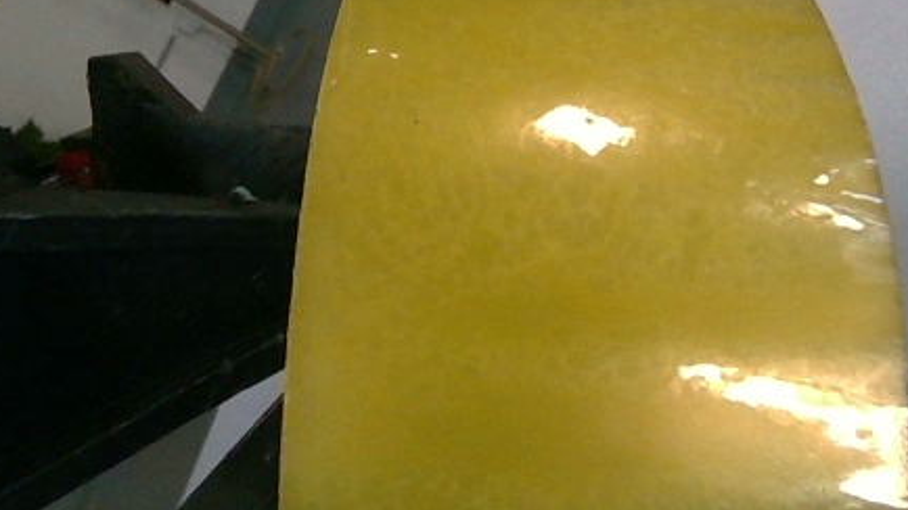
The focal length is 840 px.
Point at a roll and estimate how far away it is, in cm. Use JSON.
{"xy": [593, 350], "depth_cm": 6.4}
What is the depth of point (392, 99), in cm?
7.0
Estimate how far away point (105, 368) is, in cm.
11.2
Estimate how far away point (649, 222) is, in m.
0.07
